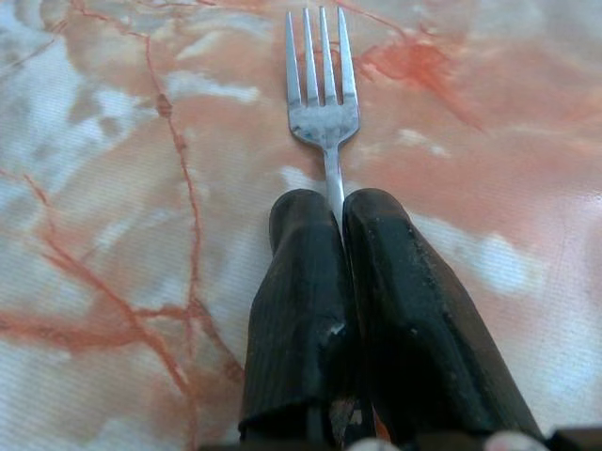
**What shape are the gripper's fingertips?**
Rounded and tapered

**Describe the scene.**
Two black gripper fingers reach in from the bottom and close around the handle of a metal fork. The fork's tines point away from the gripper, toward the top of the photo. Beneath it is a shiny surface with a marble-like pattern in orange, pink and whitish tones with reddish veins.

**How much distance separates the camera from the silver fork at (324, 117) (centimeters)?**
I'd say 12.7cm.

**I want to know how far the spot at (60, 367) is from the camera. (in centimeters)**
About 9.1cm from the camera.

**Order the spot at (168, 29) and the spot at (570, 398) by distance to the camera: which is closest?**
The spot at (570, 398) is nearer the lens.

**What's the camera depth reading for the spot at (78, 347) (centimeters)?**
About 9.4cm.

